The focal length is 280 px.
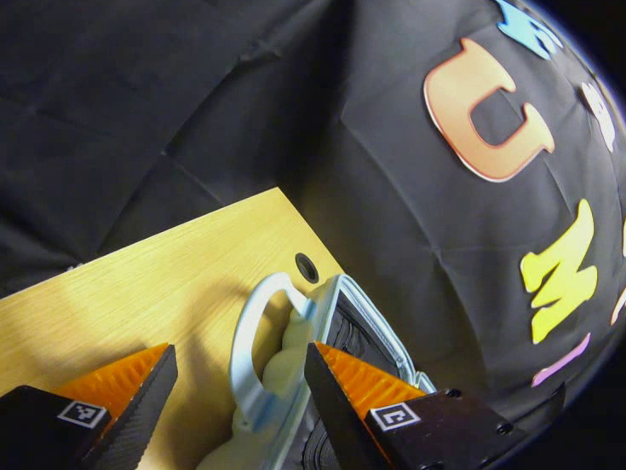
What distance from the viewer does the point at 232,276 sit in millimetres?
240

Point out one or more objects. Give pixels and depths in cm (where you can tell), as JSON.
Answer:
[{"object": "pale handle", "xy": [252, 333]}, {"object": "case", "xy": [363, 325], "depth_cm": 31.0}, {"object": "table", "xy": [116, 291], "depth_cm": 13.1}]

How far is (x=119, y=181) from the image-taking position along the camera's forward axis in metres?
0.46

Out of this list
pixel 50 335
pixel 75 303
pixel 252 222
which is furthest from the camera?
pixel 252 222

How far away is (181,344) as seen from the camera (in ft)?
0.49

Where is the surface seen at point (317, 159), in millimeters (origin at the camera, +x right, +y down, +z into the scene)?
(12, -156, 488)

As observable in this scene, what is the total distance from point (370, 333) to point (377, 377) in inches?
8.70

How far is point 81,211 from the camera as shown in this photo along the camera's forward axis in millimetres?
450

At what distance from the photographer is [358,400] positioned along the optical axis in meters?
0.09

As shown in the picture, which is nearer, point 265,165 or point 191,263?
point 191,263

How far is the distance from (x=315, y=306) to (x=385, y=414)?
0.502 feet

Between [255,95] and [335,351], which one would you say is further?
[255,95]

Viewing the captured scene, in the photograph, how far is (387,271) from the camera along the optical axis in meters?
0.53

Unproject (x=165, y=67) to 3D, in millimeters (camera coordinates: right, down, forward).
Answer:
(-232, -335, 336)

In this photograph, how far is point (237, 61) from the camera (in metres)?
0.40

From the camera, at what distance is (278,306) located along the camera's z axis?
0.26 meters

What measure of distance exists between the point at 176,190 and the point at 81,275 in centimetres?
49.3

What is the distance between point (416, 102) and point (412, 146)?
0.10 metres
